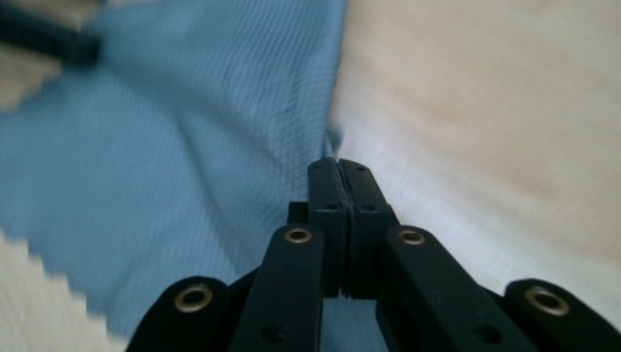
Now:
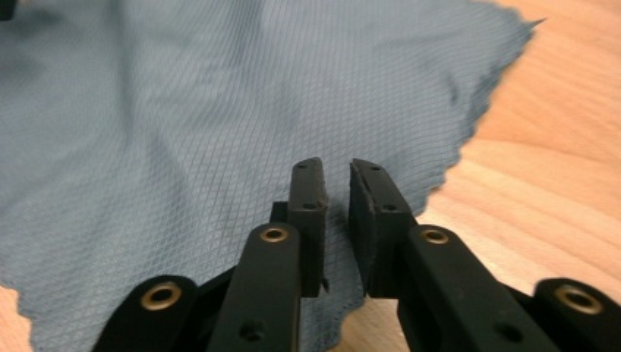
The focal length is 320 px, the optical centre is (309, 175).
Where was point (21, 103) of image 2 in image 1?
[117, 159]
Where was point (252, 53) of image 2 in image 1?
[340, 124]
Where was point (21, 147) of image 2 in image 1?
[121, 209]
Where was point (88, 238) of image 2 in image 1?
hidden
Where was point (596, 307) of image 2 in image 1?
on the gripper
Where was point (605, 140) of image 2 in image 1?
out of view
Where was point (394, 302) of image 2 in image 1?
on the gripper
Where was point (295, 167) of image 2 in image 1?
on the gripper
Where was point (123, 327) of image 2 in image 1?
on the gripper
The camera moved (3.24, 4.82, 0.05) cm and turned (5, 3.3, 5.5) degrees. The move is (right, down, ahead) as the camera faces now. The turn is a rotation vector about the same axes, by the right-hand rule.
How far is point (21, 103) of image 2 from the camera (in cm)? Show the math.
Same point in image 1: (117, 159)
Lens distortion: small
Corrected for the turn = (117, 159) rotated by (-5, -3.3, -5.5) degrees = (91, 207)
Disparity in y = 207 − 103 = 104 px
Pixels from centre = 207 − 175 = 32 px
Depth = (focal length × move down − pixels from centre × move ahead) / disparity = (320 × 4.82 − 32 × 0.05) / 104 = (1542.4 − 1.6) / 104 = 1540.8 / 104 = 14.8 cm
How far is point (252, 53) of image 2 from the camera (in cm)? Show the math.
Same point in image 1: (340, 124)
Lens distortion: small
Corrected for the turn = (340, 124) rotated by (-5, -3.3, -5.5) degrees = (318, 151)
Disparity in y = 151 − 53 = 98 px
Pixels from centre = 151 − 175 = -24 px
Depth = (focal length × move down − pixels from centre × move ahead) / disparity = (320 × 4.82 − (-24) × 0.05) / 98 = (1542.4 − (-1.2)) / 98 = 1543.6 / 98 = 15.8 cm
